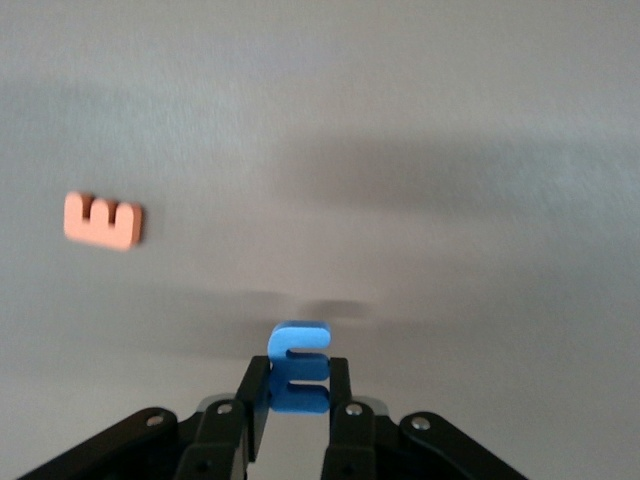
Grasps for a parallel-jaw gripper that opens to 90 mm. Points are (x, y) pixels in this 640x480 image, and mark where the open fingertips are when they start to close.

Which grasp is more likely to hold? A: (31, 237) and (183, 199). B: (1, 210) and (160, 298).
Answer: A

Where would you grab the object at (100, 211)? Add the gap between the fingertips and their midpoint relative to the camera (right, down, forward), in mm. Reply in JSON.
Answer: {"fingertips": [[103, 263], [108, 174]], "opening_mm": 42, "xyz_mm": [-101, -11, 179]}

